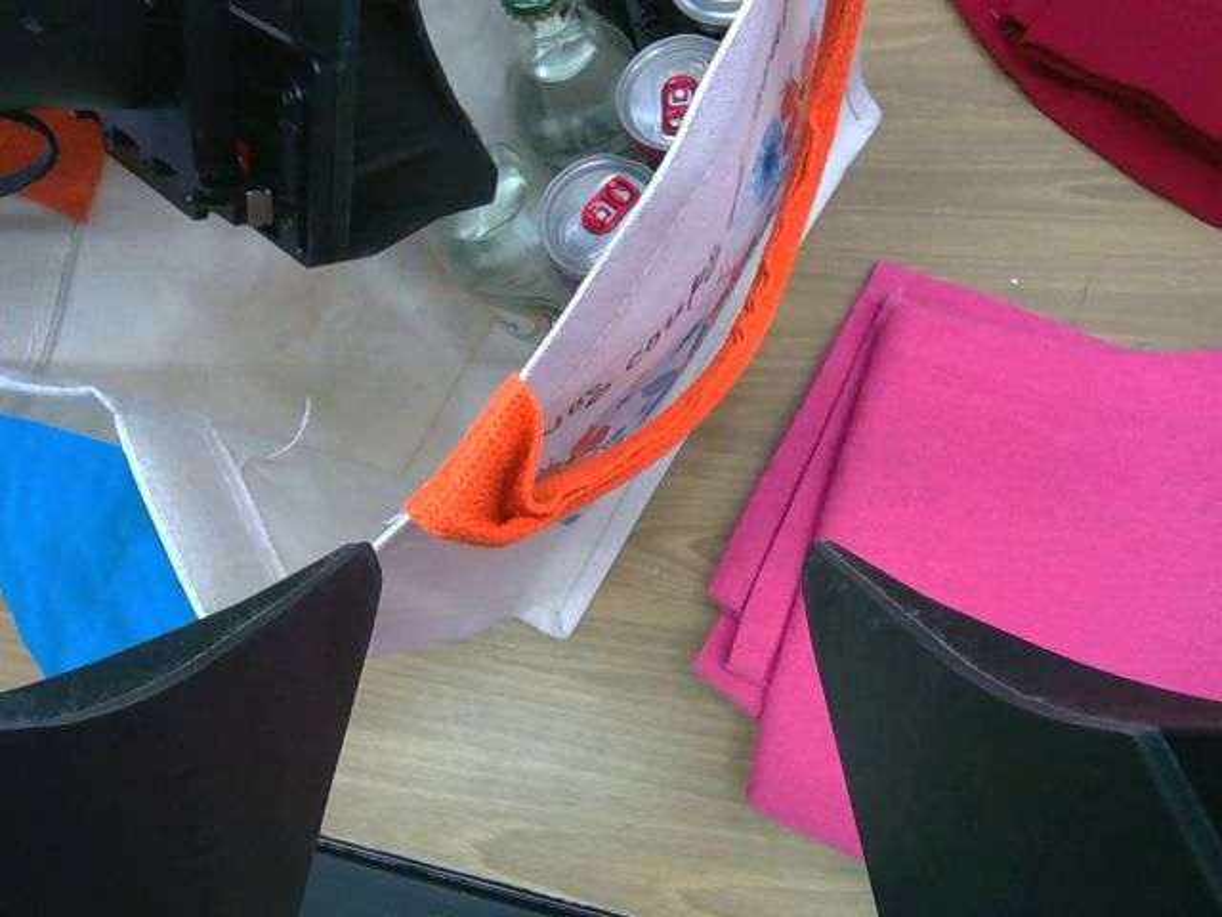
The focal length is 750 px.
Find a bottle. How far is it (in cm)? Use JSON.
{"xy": [575, 56], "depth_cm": 30.2}
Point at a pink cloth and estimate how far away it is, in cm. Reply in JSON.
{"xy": [1020, 467], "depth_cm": 34.0}
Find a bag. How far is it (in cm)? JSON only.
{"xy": [281, 400], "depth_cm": 32.0}
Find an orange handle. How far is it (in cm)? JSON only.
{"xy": [485, 497], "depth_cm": 16.4}
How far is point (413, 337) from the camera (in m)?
0.392
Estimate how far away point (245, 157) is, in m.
0.188
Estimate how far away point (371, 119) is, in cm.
19.6
